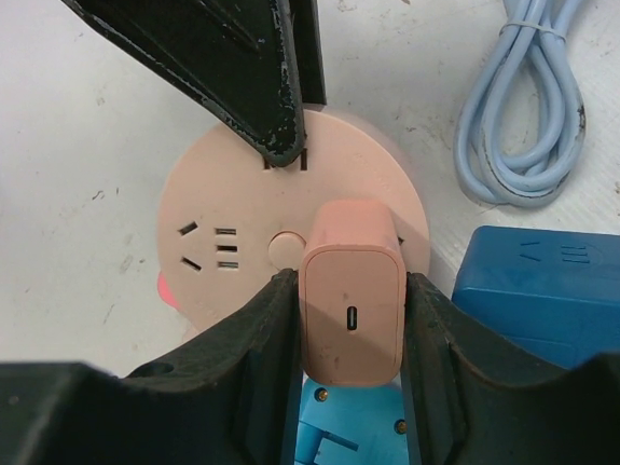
- Compare the point at (512, 269) with the point at (580, 45): which one is closer to the camera?
- the point at (512, 269)
- Which is at less depth: the point at (411, 334) or the point at (573, 90)?
- the point at (411, 334)
- Check if the point at (508, 86) is closer to camera than the point at (371, 272).
- no
- What is the distance between the point at (508, 86) and the point at (512, 269), measured point to point? In cm, please.
- 12.0 cm
